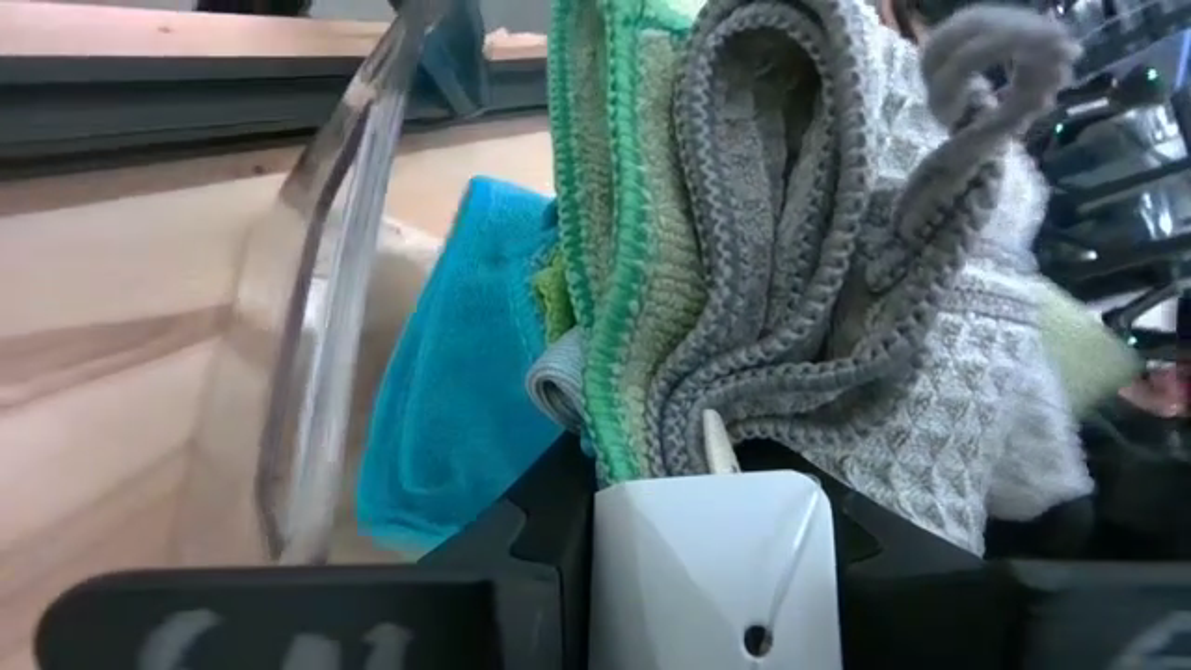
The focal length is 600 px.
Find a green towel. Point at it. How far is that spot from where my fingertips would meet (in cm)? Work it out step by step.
Where the fingertips would meet: at (656, 447), depth ≈ 11.0 cm
Green towel: at (618, 38), depth ≈ 9.2 cm
Ahead = object depth − fingertip depth = 9.2 − 11.0 = -1.8 cm
Right of the fingertips ≈ -0.7 cm
Down from the fingertips ≈ -6.6 cm
Straight-line distance = √(ahead² + right² + down²) = √((-1.8)² + (-0.7)² + (-6.6)²) = 6.9 cm
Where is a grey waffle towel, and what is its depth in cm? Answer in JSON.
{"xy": [555, 373], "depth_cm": 9.0}
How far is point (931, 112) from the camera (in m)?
0.097
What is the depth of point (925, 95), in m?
0.098
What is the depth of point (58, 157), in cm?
14.3
